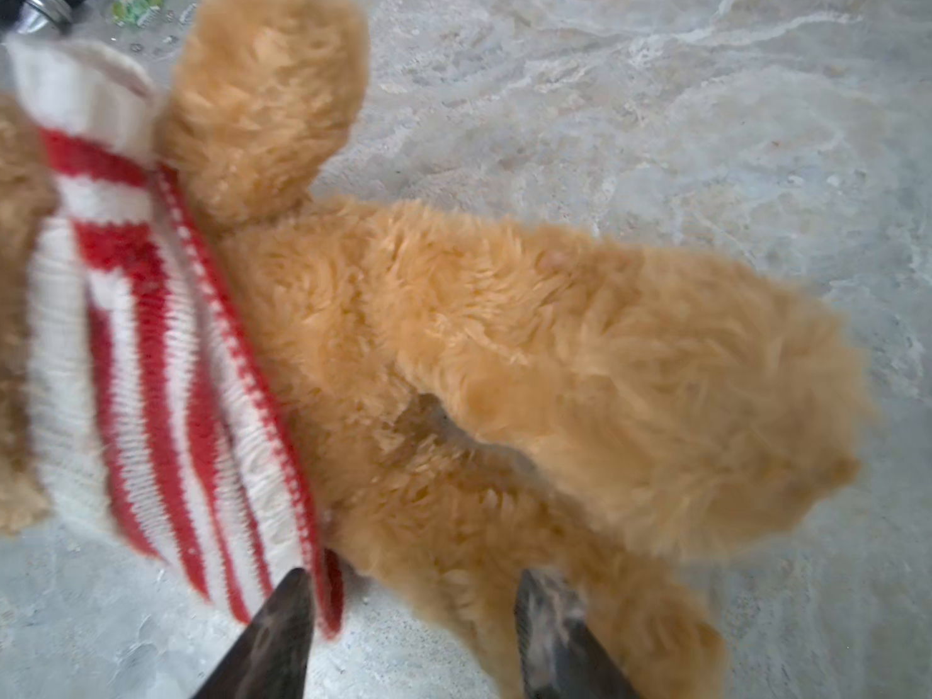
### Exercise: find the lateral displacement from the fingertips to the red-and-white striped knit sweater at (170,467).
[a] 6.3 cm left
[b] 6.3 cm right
a

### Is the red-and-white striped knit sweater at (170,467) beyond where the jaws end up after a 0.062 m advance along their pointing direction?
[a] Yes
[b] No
b

